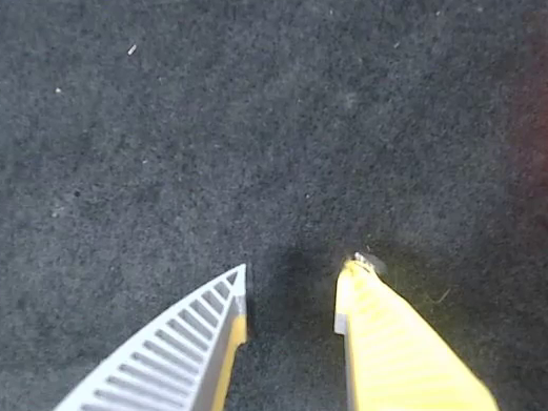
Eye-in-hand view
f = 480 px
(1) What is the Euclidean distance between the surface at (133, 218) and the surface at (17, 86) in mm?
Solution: 49mm
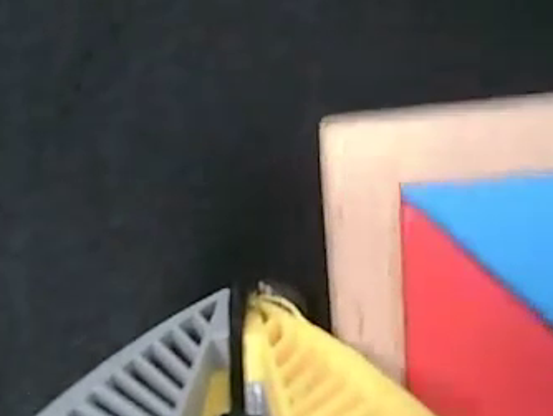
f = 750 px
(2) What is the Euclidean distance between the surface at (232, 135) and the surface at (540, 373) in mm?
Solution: 57mm
